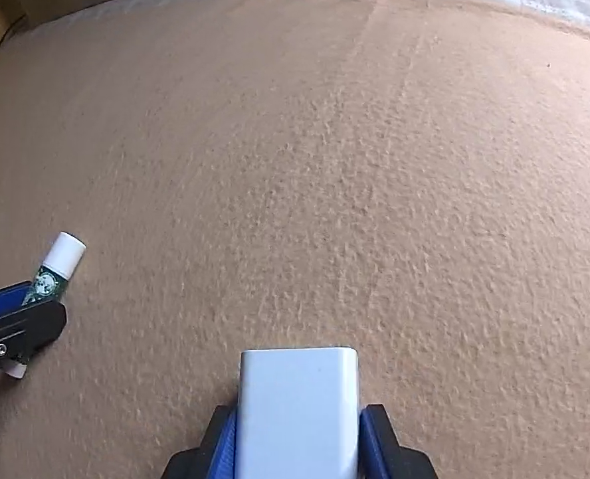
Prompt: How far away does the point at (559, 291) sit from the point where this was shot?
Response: 12.5 centimetres

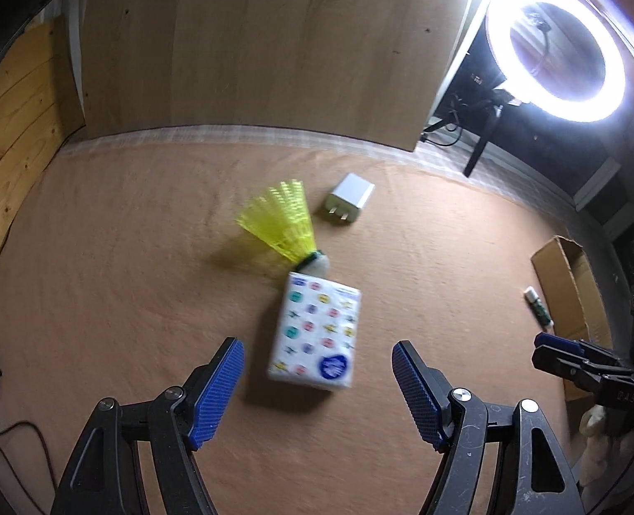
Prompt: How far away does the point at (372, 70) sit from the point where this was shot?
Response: 27.7 centimetres

